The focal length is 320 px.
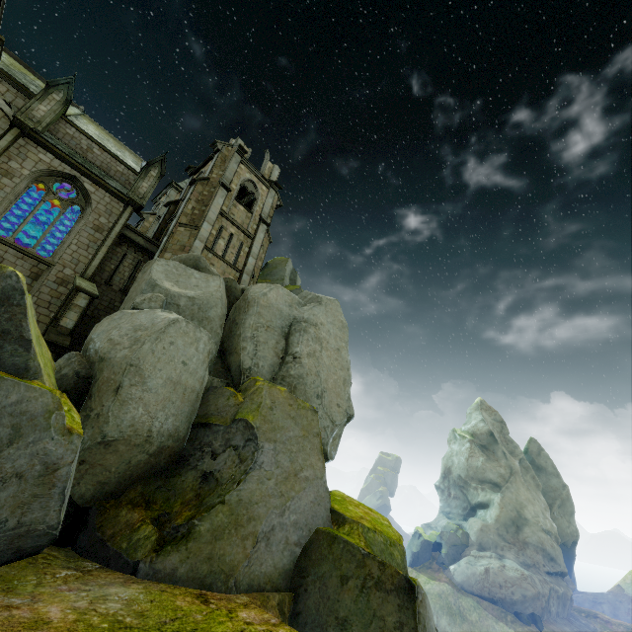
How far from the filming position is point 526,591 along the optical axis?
34.9 meters

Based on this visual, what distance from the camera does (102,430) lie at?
9.59 metres

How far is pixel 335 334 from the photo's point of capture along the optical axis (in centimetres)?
2127

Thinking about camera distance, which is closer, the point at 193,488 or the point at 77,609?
the point at 77,609

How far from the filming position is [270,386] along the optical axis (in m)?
13.5

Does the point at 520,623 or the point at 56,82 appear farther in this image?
the point at 520,623

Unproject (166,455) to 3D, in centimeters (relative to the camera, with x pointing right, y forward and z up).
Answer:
(-521, 1100, -486)

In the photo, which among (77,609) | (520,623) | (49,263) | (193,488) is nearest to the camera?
(77,609)

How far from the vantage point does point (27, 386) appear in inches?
265

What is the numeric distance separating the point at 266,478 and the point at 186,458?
123 inches

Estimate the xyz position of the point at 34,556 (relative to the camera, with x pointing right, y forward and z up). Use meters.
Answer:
(-6.83, 7.66, -5.83)

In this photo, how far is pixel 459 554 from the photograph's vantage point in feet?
136

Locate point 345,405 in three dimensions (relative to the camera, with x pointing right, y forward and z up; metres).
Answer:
(1.78, 19.31, -5.46)

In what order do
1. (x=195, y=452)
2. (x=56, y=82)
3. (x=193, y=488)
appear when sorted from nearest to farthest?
(x=193, y=488), (x=195, y=452), (x=56, y=82)

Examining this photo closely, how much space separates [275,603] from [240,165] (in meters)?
27.7

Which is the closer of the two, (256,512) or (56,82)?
(256,512)

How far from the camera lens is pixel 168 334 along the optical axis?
11.4m

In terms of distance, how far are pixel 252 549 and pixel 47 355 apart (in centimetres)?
885

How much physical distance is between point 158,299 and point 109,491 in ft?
24.2

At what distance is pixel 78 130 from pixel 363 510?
2923 centimetres

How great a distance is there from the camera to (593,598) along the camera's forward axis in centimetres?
4950

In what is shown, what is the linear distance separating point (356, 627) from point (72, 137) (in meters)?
29.9

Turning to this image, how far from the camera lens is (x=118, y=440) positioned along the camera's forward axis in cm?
980
